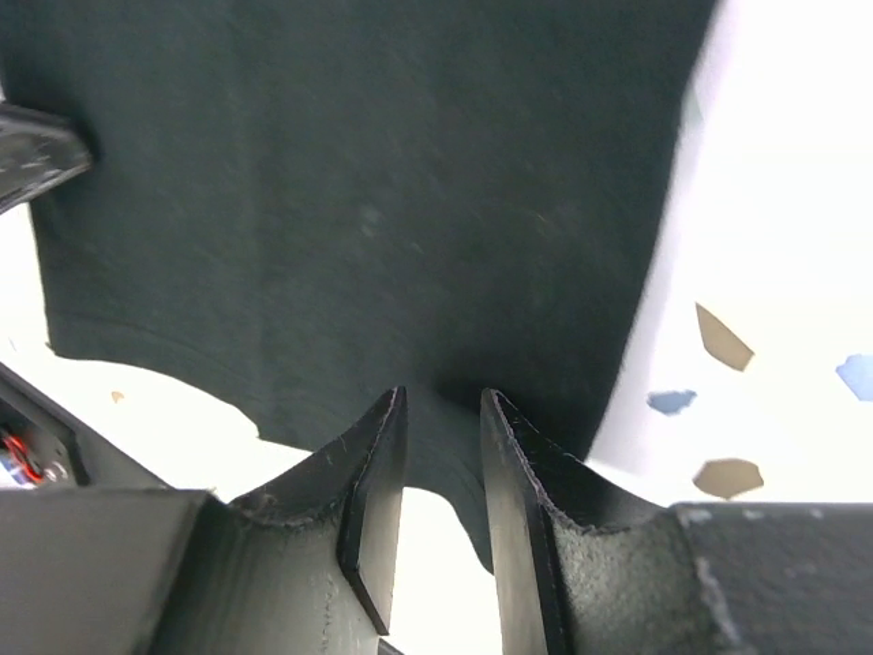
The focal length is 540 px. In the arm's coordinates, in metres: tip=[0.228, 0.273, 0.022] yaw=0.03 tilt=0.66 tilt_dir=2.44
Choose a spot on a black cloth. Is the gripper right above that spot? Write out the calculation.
Black cloth: at (344, 201)
Spot straight below the gripper: (458, 386)
Offset right in the picture ≈ -0.035 m
Offset up in the picture ≈ 0.050 m
Picture right, in the arm's axes = (cos(yaw), sin(yaw)) = (cos(0.03), sin(0.03)) = (1.000, 0.030)
Picture up, in the arm's axes = (-sin(yaw), cos(yaw)) = (-0.030, 1.000)
Move = offset right * picture right + offset up * picture up = -0.035 * (1.000, 0.030) + 0.050 * (-0.030, 1.000) = (-0.037, 0.049) m
New position = tip + move = (0.228, 0.273) + (-0.037, 0.049) = (0.191, 0.322) m
Length of the move = sqrt((-0.037)^2 + 0.049^2) = 0.061 m
Lined up (within 0.02 m)? 0.061 >= 0.02, so no
